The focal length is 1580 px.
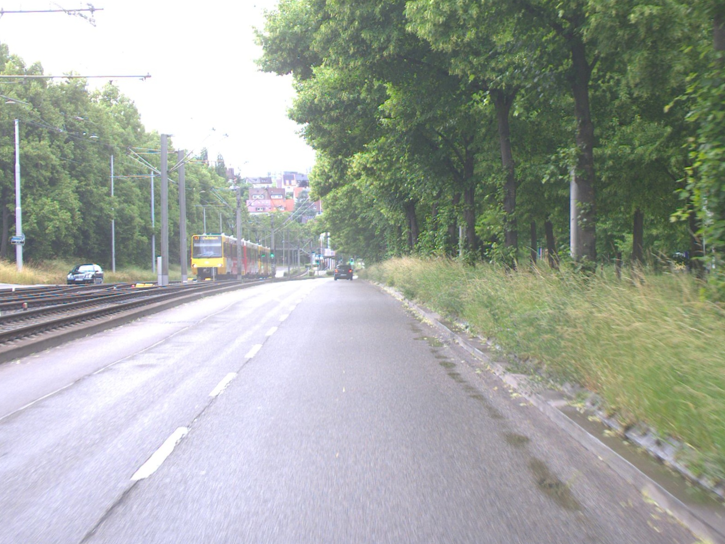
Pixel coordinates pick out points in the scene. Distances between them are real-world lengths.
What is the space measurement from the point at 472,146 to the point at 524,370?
88.5 ft

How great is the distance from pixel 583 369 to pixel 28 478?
22.4 feet

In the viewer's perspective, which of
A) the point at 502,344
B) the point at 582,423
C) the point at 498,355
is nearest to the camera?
the point at 582,423

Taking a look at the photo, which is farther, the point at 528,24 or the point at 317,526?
the point at 528,24

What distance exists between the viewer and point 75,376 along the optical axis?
1796 cm

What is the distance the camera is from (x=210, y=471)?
10444 millimetres

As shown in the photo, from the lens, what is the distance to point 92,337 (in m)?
26.1

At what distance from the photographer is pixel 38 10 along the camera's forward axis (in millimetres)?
39677

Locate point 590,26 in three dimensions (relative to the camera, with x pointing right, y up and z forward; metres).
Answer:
(3.46, 3.69, 23.97)

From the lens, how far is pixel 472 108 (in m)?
37.2

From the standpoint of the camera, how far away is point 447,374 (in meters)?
18.7

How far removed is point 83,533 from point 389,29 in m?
25.1

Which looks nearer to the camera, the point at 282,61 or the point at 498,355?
the point at 498,355

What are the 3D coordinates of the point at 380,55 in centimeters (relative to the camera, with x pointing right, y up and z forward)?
(37, 447, 3279)

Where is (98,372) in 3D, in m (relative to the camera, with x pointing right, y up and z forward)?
(-3.14, -1.18, 18.74)

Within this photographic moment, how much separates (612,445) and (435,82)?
22.9 metres

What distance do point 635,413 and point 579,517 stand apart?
3.38 m

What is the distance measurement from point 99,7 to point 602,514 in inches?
1278

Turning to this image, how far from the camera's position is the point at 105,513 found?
8.91 m

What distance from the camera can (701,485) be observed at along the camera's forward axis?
31.3 feet

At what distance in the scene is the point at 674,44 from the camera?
847 inches

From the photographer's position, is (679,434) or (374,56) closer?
(679,434)

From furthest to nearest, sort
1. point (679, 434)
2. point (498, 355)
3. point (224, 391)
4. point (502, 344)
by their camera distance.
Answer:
1. point (502, 344)
2. point (498, 355)
3. point (224, 391)
4. point (679, 434)
